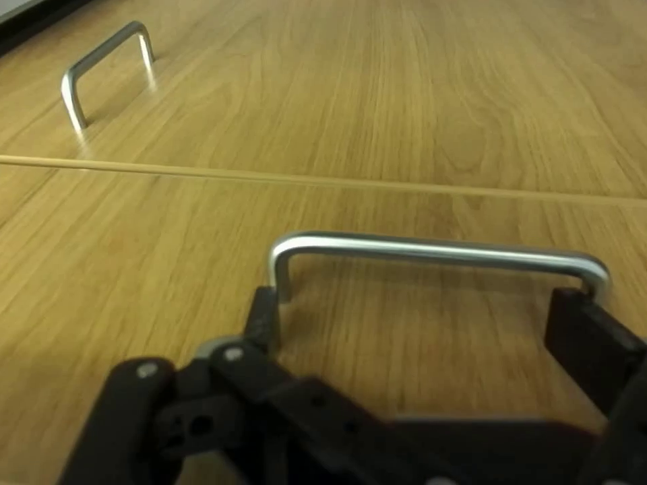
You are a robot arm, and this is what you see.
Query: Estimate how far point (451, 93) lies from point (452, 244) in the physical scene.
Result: 0.19m
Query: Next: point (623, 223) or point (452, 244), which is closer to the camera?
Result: point (452, 244)
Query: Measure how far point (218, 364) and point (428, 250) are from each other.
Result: 0.08m
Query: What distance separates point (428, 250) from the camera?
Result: 0.16m
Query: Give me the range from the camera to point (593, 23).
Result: 0.43m
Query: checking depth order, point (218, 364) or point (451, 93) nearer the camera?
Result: point (218, 364)
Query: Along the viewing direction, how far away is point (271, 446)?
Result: 0.10m
